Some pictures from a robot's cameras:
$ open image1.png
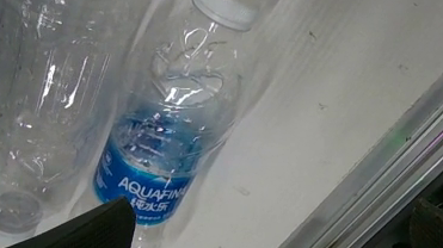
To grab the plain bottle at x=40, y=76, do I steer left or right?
Left
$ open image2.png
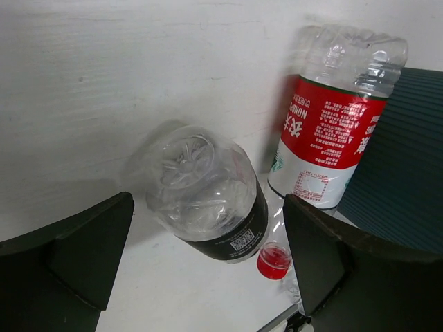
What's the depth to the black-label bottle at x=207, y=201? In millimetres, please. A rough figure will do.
144 mm
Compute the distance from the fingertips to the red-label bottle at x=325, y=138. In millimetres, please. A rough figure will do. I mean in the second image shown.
97 mm
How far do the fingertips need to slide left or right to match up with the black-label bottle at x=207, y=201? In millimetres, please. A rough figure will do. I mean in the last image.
Right: 1 mm
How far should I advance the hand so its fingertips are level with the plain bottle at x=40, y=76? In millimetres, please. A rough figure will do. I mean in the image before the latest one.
82 mm
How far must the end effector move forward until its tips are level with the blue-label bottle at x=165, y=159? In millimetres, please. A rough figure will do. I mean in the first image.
80 mm
